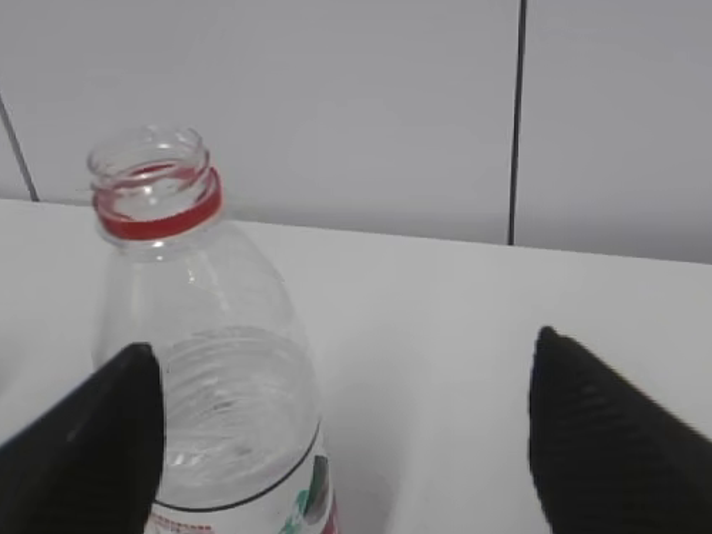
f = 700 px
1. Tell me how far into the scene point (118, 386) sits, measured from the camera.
0.102 meters.
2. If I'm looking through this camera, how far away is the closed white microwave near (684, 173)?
No closed white microwave in this image.
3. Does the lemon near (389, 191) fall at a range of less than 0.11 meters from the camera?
Lemon not found.
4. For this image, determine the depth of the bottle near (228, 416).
0.193 meters.
